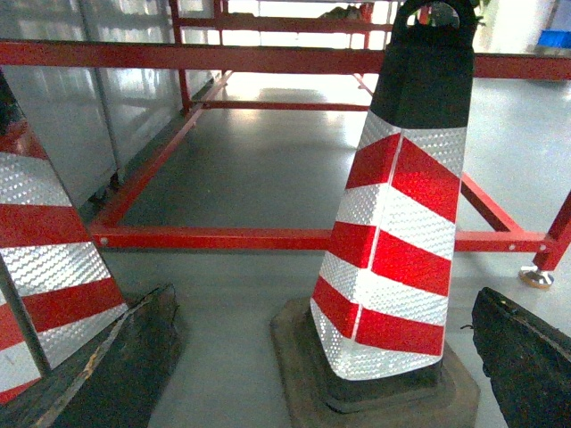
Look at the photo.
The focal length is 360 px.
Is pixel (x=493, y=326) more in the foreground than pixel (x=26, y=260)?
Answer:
Yes.
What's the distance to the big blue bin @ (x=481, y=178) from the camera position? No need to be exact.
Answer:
This image doesn't seem to have a big blue bin in it.
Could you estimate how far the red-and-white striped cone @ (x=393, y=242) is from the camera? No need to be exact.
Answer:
Roughly 50 cm.
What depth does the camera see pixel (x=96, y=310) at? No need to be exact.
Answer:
Roughly 59 cm.
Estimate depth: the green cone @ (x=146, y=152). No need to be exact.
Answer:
I can't tell, because I don't see any green cone.
